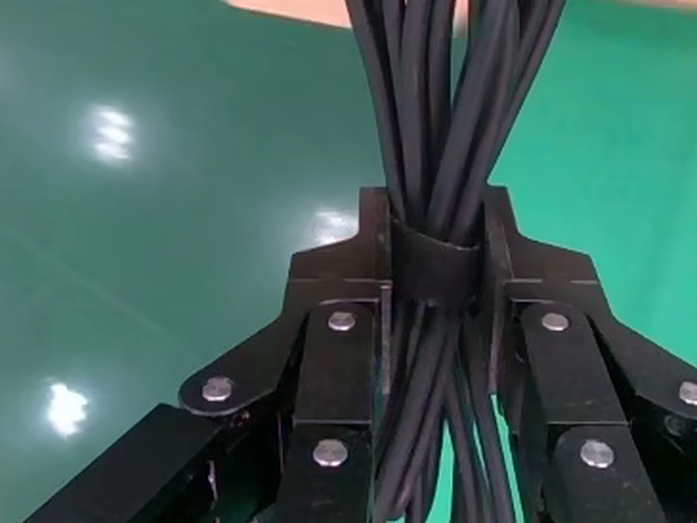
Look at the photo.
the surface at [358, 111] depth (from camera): 45 cm
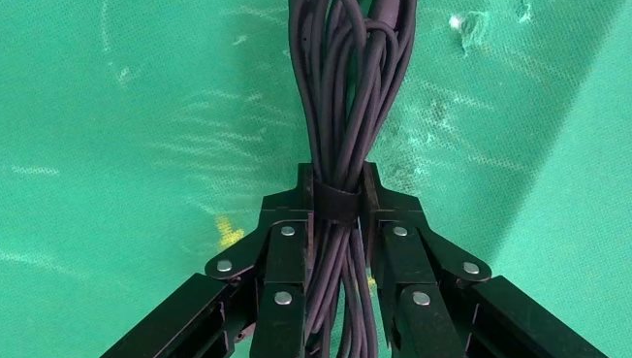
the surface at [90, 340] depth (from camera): 19 cm
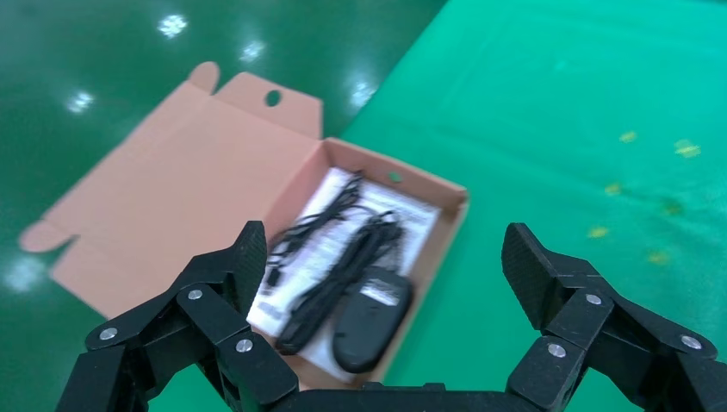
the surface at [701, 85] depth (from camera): 39 cm
